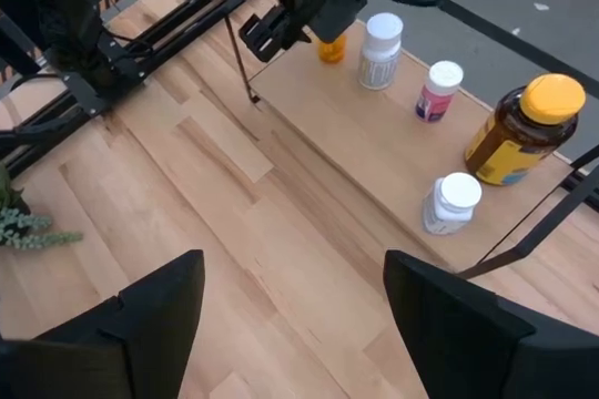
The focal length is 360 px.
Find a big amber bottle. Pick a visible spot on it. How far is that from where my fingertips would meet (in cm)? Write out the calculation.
Where the fingertips would meet: pixel (299, 262), depth ≈ 10.9 cm
Big amber bottle: pixel (523, 128), depth ≈ 34.8 cm
Ahead = object depth - fingertip depth = 34.8 - 10.9 = 23.9 cm
Right of the fingertips ≈ 24.1 cm
Down from the fingertips ≈ -9.0 cm
Total distance = sqrt(ahead^2 + right^2 + down^2) = sqrt(23.9^2 + 24.1^2 + (-9.0)^2) = 35.1 cm
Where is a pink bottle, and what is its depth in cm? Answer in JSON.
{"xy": [436, 89], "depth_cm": 42.9}
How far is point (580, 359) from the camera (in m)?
0.048
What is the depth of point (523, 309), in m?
0.069
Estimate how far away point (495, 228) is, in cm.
42.5
